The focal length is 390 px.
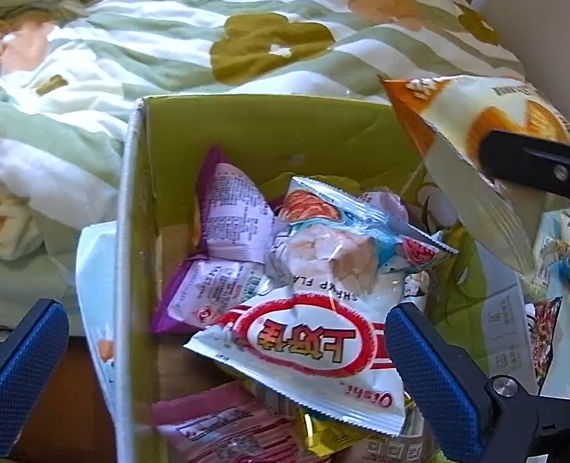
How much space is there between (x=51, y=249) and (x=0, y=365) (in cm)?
43.5

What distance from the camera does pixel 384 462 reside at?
0.221 meters

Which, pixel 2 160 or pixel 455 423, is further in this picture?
pixel 2 160

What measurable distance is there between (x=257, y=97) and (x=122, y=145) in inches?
10.76

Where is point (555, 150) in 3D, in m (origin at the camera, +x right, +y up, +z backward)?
(0.098, 0.025, -0.111)

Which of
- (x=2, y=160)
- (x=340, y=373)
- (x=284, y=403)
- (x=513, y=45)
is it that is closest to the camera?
(x=340, y=373)

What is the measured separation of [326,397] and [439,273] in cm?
18.8

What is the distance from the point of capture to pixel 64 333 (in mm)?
100

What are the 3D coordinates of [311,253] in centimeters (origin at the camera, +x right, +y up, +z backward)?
(1.3, -1.1, -18.8)

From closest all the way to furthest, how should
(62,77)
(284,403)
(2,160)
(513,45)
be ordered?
(284,403)
(2,160)
(62,77)
(513,45)

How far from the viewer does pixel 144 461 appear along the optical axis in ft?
0.533

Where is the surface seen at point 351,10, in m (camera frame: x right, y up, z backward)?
(0.183, 0.538, -0.833)

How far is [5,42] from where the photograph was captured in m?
0.555

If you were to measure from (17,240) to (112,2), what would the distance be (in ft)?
1.886

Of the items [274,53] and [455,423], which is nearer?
[455,423]

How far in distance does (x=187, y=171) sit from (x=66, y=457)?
2.788ft

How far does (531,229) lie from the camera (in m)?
0.132

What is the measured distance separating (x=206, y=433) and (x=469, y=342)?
20.4cm

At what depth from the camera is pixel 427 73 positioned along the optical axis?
80.7 cm

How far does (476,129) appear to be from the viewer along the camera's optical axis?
13.6 centimetres

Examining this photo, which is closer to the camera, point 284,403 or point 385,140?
point 284,403

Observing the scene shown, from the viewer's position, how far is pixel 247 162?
287mm

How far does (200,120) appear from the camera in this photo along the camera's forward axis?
9.48 inches
